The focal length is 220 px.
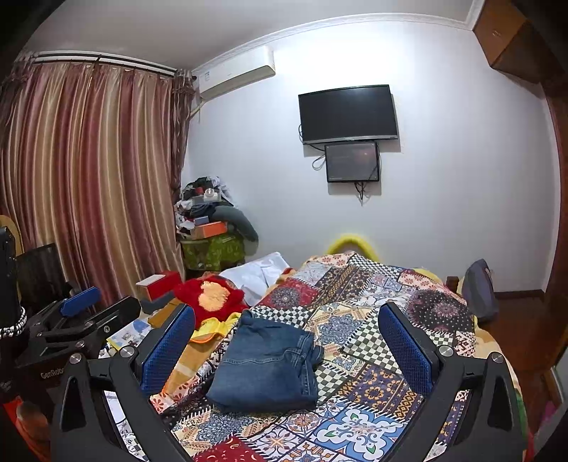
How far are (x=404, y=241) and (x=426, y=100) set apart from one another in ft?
3.777

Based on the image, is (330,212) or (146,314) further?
(330,212)

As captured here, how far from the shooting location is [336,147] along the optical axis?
4.923 feet

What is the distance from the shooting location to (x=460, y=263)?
4.398 ft

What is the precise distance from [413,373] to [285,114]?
6.411 feet

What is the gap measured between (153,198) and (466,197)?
2.612 meters

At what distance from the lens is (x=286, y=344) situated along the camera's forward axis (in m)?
0.450

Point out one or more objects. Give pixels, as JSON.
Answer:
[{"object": "yellow-orange towel", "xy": [213, 331]}]

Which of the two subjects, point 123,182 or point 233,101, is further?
point 233,101

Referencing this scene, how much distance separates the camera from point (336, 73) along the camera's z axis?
4.512 feet

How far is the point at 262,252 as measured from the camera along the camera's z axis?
6.902 feet

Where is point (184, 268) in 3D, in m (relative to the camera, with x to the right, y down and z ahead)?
(-0.966, 0.273, 1.899)

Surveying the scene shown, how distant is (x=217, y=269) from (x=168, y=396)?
1444 mm

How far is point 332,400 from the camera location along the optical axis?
13.48 inches

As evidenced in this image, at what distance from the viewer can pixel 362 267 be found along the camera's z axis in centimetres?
90.9

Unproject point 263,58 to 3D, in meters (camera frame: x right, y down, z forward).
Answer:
(-0.199, -1.622, 1.439)

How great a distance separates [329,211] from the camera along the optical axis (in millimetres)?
1735

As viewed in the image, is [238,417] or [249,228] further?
[249,228]
